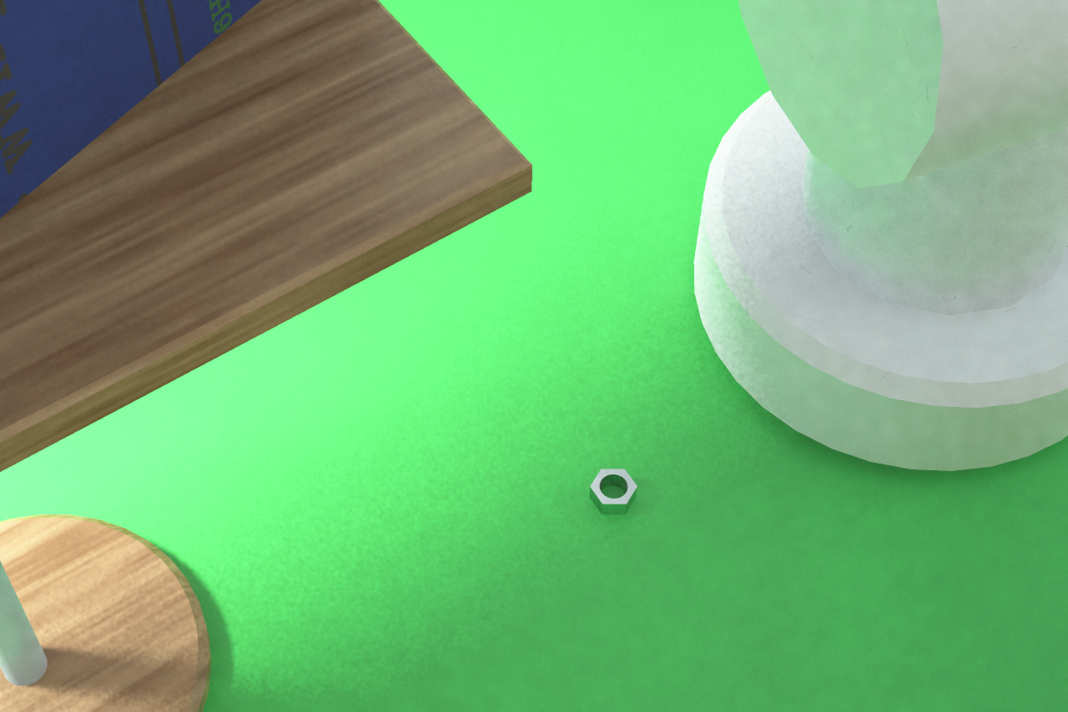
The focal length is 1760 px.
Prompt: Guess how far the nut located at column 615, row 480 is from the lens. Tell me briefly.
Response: About 41.6 cm.

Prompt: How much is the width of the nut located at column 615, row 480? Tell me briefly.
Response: Looks like 1.1 cm.

